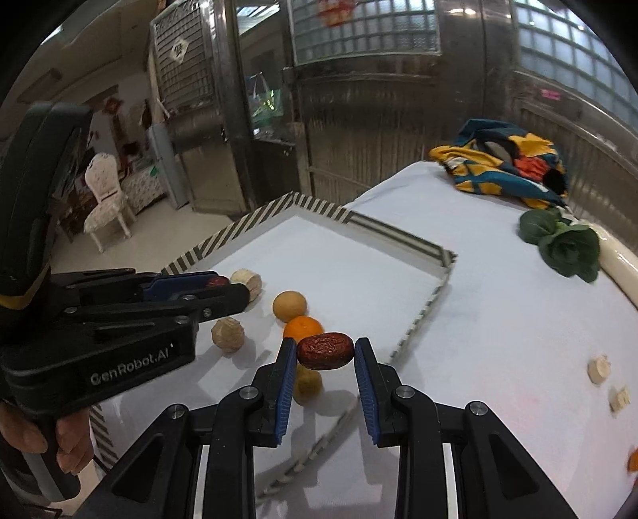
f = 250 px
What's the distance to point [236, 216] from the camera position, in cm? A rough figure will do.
201
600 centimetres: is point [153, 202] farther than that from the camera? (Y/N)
N.
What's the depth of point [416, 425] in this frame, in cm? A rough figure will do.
6
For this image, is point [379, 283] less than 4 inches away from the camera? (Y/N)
N.
